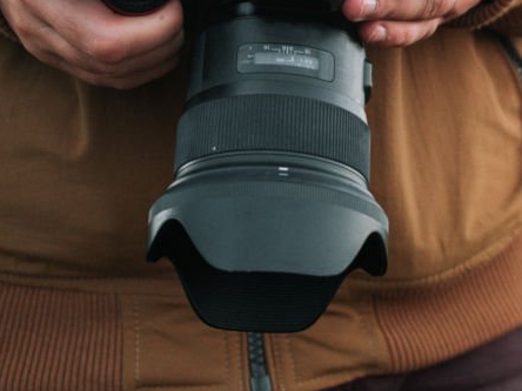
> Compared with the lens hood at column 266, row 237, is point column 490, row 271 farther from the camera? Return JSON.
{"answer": true}
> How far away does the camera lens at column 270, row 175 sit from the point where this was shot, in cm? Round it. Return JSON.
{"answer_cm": 62}
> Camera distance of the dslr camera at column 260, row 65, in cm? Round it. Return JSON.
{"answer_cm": 66}
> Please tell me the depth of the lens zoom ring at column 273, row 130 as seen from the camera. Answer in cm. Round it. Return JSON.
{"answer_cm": 64}
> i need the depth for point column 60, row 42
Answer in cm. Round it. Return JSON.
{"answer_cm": 67}
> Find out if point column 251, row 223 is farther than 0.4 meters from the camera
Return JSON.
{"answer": true}
